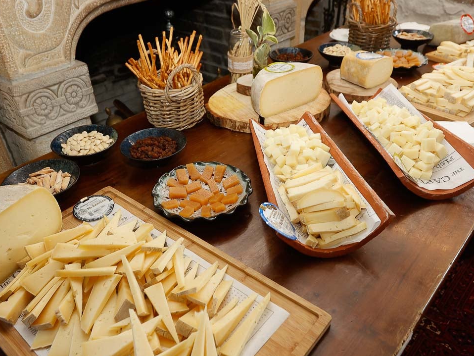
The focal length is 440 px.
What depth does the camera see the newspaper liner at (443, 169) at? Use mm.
932 mm
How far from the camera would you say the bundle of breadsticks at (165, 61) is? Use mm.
1122 mm
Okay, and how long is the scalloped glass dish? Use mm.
197 mm
